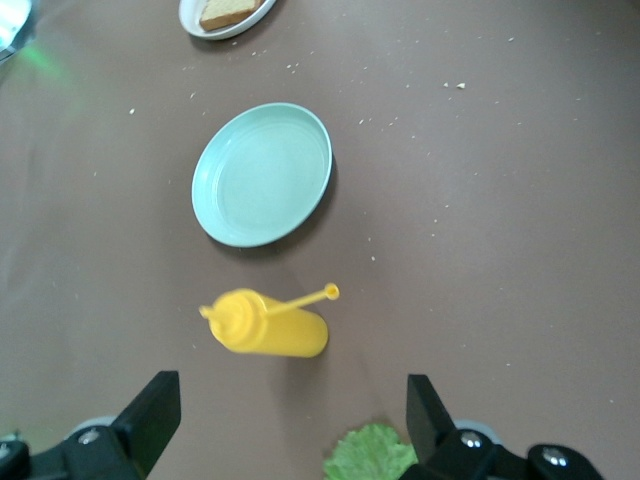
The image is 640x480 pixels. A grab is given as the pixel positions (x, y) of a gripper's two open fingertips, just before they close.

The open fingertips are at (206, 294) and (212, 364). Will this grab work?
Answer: No

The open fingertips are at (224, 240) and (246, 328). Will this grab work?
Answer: No

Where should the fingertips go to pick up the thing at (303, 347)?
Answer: [[248, 286], [248, 361]]

